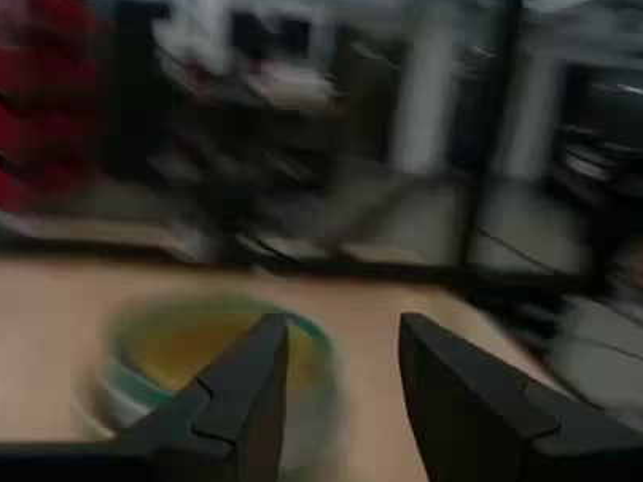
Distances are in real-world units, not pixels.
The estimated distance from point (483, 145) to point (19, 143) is 115.2 inches.
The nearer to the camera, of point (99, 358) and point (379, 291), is point (99, 358).
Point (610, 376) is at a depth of 89.2 inches.
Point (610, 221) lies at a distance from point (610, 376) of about 68.6 inches.
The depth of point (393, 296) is 29.3 inches.
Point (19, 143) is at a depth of 113.5 inches.
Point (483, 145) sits 29.7 inches from the camera.
